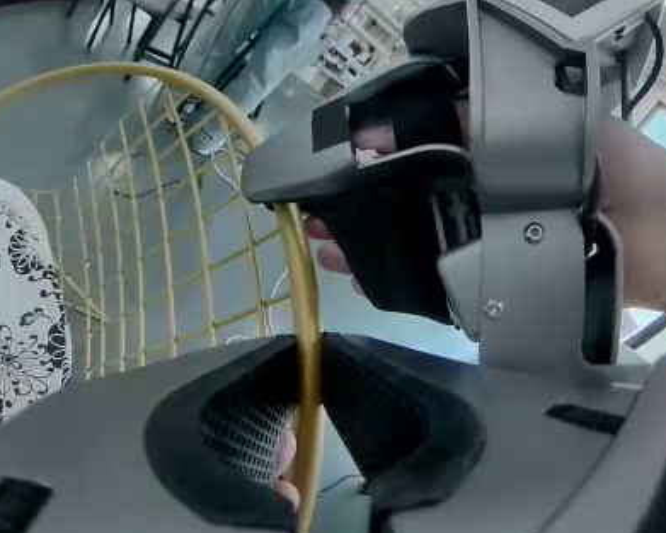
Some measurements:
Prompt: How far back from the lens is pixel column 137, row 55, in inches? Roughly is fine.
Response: Depth: 38 in.

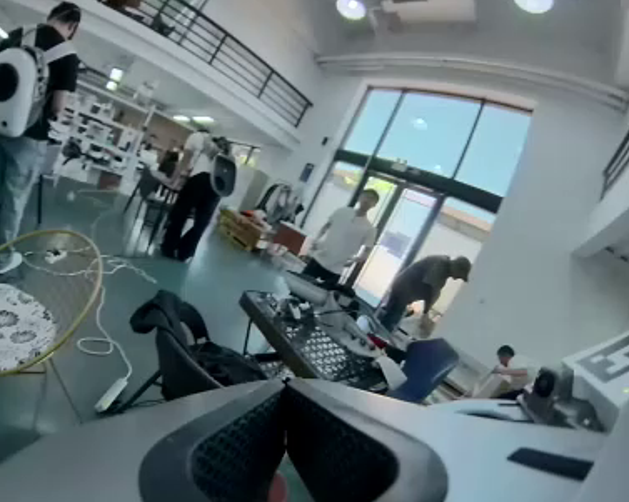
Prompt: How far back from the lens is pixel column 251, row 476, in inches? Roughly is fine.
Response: Depth: 3 in.

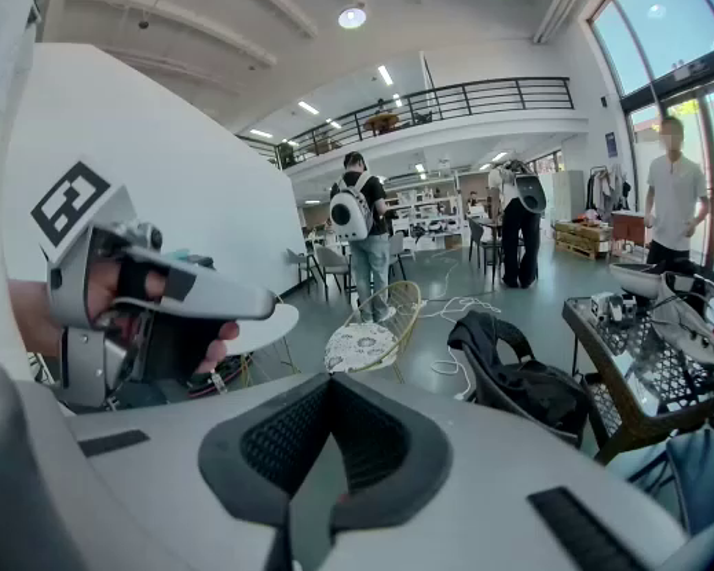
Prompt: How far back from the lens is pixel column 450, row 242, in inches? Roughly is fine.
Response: Depth: 166 in.

